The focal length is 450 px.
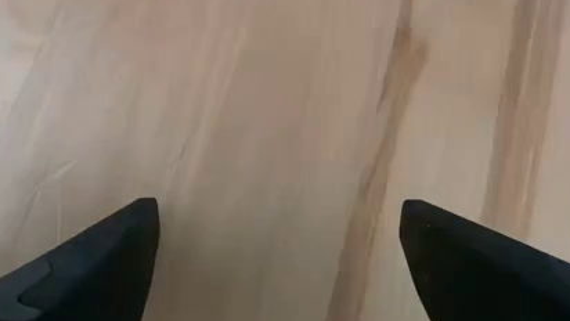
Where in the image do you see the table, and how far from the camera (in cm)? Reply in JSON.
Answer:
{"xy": [205, 61], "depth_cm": 11.6}

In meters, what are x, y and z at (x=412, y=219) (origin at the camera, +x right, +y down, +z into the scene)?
(0.028, 0.013, 0.103)

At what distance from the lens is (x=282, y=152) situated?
0.404ft

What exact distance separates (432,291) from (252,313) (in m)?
0.044

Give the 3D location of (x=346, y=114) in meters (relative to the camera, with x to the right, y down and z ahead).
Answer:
(0.018, -0.014, 0.134)

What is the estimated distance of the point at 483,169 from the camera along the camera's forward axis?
0.156 m

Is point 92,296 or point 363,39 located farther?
point 363,39

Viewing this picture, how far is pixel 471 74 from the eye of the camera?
0.519 feet

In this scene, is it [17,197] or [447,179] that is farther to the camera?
[447,179]

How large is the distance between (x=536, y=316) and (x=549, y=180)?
4.62 inches

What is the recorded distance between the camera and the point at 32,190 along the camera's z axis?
0.309 ft

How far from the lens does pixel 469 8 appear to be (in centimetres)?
16.2

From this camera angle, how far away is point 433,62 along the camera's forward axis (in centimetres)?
15.1

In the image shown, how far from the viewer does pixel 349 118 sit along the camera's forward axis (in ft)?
0.440

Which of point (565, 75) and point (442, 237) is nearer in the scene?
point (442, 237)

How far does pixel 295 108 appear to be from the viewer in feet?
0.414

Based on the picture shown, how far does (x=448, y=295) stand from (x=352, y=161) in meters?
0.051
